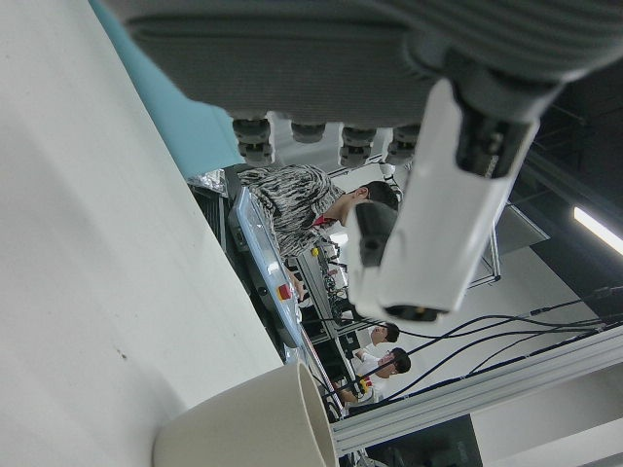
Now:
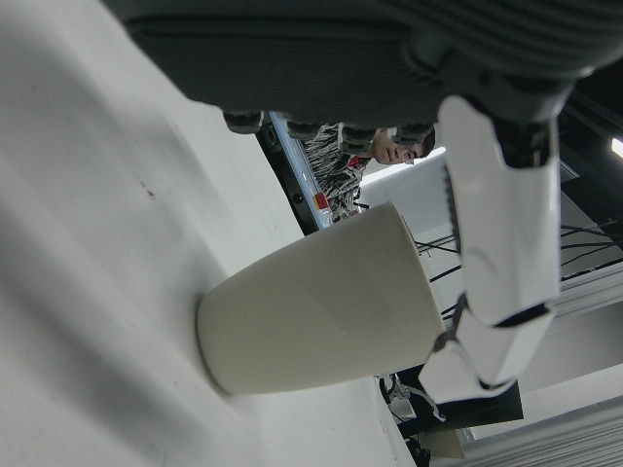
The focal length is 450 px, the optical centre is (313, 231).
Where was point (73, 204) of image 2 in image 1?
[66, 374]
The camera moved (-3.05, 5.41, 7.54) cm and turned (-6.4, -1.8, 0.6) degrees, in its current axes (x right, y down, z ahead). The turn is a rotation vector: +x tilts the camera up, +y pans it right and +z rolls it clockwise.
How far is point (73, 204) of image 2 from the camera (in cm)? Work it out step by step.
Same point in image 1: (66, 374)
Lens distortion: small
Corrected for the turn = (66, 374) rotated by (6.4, 1.8, -0.6) degrees = (92, 321)
Shift in y = 321 - 204 = 117 px
Pixels from centre = 321 - 231 = 90 px
Depth = (focal length * move down - pixels from centre * move ahead) / shift = (450 * 5.41 - 90 * 7.54) / 117 = (2434.5 - 678.6) / 117 = 1755.9 / 117 = 15.0 cm
